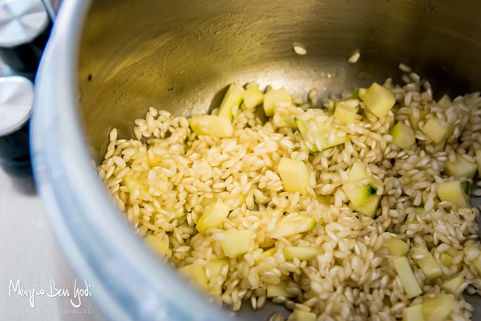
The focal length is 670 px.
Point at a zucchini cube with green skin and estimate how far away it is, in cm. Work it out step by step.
Pixel: (319, 133)
Edge pixels: (294, 118), (342, 143)
Span in the image = sqrt((342 - 294)^2 + (143 - 118)^2) = 54 px
Physical span ≈ 2.5 cm
Distance from the camera = focal length * physical span / span in the image = 670 * 2.5 / 54 = 31.0 cm
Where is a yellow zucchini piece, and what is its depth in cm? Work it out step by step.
Pixel: (293, 225)
Edge pixels: (270, 232), (314, 219)
Span in the image = sqrt((314 - 270)^2 + (232 - 219)^2) = 46 px
Physical span ≈ 1.9 cm
Distance from the camera = focal length * physical span / span in the image = 670 * 1.9 / 46 = 27.7 cm
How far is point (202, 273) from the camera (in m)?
0.275
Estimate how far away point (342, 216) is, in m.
0.291
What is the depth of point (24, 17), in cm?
30.2
